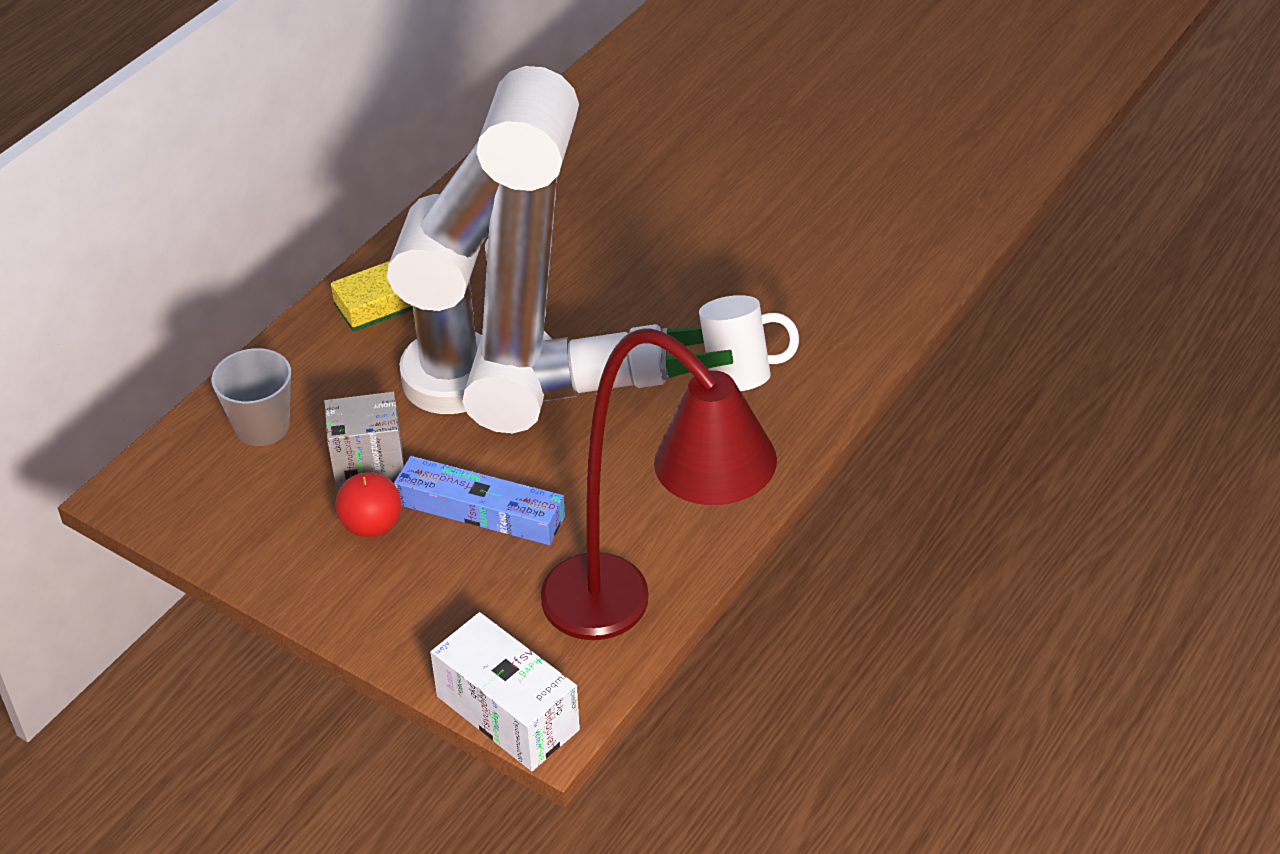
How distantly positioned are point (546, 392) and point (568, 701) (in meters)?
0.408

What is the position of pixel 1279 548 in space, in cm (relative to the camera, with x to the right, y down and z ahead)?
(92.3, 17.5, 287.9)

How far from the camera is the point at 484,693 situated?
188.3 cm

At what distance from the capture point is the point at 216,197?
2.558 meters

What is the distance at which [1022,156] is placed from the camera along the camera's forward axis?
2558mm

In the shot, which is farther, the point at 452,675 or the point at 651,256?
the point at 651,256

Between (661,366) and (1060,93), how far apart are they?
838 mm

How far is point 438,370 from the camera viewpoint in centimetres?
222.8

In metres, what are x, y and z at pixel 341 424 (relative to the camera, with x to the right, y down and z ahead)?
(-0.317, -0.003, 2.120)

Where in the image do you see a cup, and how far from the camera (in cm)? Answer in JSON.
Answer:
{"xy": [255, 394], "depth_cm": 224.2}

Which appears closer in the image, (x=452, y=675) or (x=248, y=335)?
(x=452, y=675)

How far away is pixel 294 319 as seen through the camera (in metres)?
2.362

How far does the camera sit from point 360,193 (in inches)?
111.34

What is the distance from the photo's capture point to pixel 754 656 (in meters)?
2.757

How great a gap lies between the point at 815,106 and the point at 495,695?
108.3 cm

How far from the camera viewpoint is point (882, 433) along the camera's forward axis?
305.4cm

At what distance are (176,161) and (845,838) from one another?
119.8 centimetres

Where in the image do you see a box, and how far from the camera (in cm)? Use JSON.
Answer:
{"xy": [364, 436], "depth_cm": 211.2}

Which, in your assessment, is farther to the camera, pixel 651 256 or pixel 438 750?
pixel 438 750
